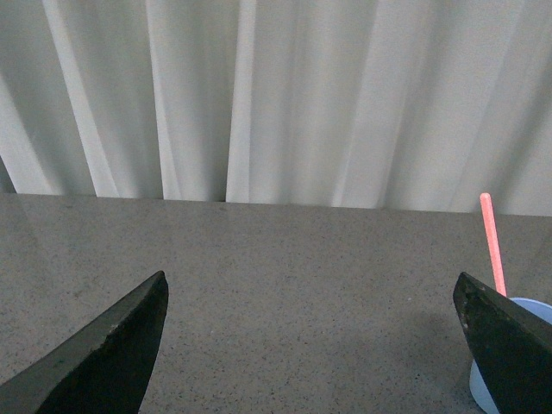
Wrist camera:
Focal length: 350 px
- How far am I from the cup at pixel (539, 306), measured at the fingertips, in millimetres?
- The cup at pixel (539, 306) sits 335 millimetres from the gripper's fingertips.
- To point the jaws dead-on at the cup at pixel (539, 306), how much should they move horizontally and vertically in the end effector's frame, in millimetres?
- The in-plane displacement from the gripper axis to the cup at pixel (539, 306) amounts to 242 millimetres to the right and 170 millimetres down.
